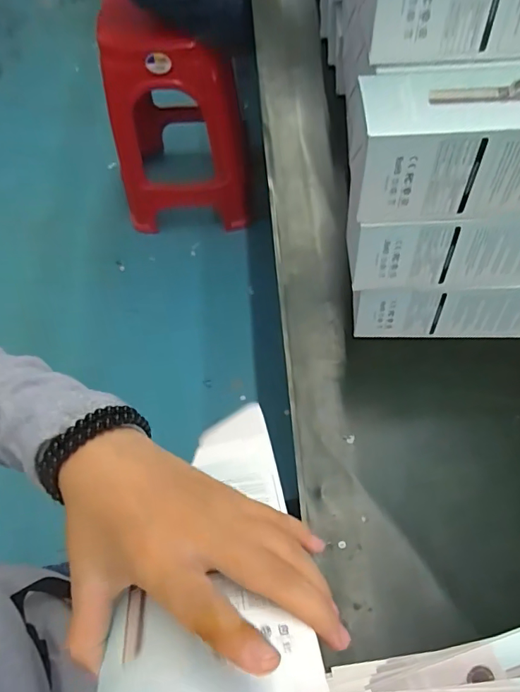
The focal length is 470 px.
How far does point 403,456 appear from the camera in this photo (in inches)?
14.37

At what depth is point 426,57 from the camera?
331mm

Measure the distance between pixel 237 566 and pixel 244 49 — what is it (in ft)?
4.378

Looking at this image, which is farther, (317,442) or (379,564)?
(317,442)

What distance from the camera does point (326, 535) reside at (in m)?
0.330

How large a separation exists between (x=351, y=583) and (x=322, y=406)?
15.0 centimetres

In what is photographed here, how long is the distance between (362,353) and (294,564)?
25.9 cm

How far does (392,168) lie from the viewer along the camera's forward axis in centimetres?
31.2

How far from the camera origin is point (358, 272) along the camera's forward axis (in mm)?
375

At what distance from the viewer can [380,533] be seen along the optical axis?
0.326 meters

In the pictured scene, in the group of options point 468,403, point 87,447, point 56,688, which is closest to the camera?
point 87,447

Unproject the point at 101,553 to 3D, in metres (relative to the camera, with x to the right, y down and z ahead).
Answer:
(-0.073, 0.098, 0.206)

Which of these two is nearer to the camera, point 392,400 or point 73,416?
point 73,416

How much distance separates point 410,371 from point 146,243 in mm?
1417

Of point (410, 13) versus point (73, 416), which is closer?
point (73, 416)

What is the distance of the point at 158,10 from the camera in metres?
1.229

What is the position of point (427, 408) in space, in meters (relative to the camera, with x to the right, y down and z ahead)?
(0.144, 0.057, 0.390)

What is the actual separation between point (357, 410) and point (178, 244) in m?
1.350

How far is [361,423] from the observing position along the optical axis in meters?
0.385

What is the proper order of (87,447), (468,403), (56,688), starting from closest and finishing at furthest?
(87,447), (56,688), (468,403)

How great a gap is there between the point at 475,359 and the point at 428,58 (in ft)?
0.718

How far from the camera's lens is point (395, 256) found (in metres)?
0.363

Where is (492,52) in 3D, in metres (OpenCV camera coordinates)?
(0.145, -0.171, 0.332)
